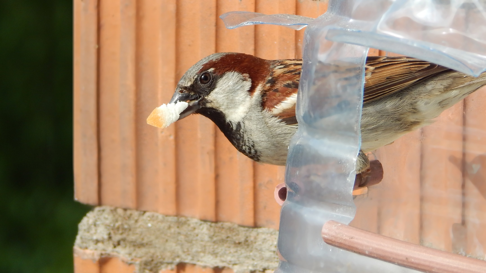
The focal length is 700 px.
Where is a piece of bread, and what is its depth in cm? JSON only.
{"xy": [166, 114], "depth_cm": 24.9}
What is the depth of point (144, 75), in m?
0.30
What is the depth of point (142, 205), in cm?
30.1
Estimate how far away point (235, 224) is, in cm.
28.8
